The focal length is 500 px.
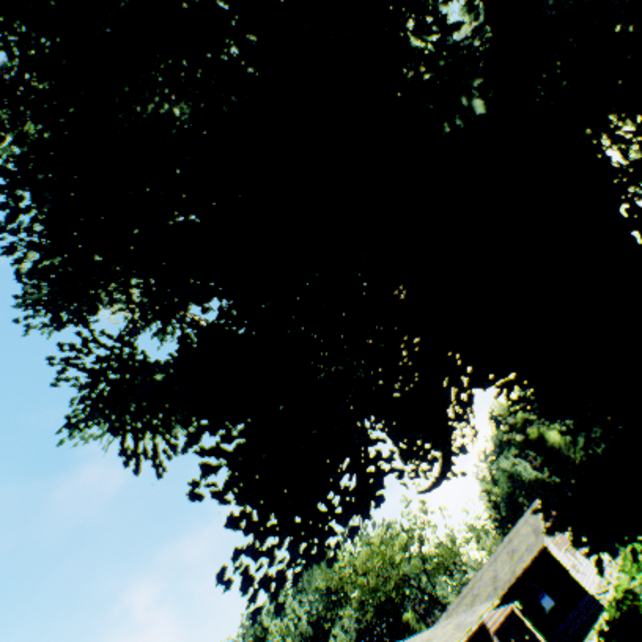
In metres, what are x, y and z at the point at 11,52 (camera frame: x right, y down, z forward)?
(-10.12, -8.86, 15.95)

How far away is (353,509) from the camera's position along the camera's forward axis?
13811 millimetres

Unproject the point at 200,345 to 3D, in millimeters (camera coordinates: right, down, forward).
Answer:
(-3660, 590, 15931)

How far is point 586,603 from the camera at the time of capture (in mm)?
33380

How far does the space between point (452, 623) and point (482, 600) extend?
35.1 feet

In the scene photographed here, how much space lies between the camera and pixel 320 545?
13817 mm

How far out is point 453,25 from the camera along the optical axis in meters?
9.50

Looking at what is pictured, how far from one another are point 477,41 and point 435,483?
15.0 meters

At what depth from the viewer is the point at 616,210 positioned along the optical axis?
9749 millimetres

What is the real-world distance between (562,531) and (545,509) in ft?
5.76

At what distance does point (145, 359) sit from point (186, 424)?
5.98m

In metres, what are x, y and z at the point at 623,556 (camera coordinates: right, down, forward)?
(11.23, 8.49, 19.47)

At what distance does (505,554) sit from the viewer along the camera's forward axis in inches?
1522

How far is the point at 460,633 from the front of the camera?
2508cm

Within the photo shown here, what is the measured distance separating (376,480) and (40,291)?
14.2 metres

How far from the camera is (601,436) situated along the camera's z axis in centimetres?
1254

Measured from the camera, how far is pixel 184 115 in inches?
723
